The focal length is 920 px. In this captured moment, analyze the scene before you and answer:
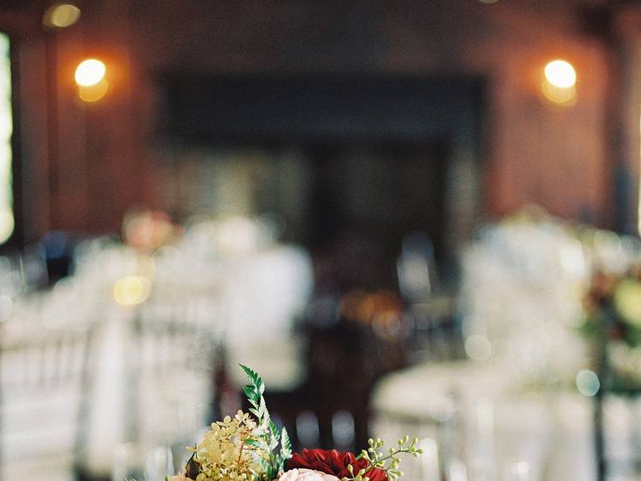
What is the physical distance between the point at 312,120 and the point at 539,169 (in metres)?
2.49

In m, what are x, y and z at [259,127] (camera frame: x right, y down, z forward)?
(-0.66, -1.22, 9.95)

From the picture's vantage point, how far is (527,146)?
9.84 m

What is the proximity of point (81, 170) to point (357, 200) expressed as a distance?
3.00 meters

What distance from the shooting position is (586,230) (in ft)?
27.5

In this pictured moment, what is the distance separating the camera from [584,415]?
2.78 meters

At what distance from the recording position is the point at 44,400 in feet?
10.3

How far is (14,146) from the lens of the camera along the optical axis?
964cm

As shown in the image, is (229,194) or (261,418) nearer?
(261,418)

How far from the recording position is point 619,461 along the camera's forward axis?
264 centimetres

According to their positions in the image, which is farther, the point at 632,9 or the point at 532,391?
the point at 632,9

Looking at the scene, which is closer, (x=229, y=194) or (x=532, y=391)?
(x=532, y=391)

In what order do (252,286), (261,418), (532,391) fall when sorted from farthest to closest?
(252,286)
(532,391)
(261,418)

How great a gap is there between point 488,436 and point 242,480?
166 cm

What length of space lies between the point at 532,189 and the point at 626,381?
715 cm

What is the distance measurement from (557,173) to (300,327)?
3.58m

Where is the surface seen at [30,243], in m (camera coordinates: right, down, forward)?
(-3.04, 0.03, 9.68)

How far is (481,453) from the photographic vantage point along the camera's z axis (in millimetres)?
2366

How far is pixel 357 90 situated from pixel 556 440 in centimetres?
756

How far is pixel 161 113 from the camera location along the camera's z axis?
389 inches

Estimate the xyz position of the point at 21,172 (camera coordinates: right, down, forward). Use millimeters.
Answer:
(-3117, -713, 9642)

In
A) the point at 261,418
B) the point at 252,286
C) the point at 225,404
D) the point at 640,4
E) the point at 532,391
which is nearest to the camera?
the point at 261,418

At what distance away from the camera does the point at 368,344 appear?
7594 mm
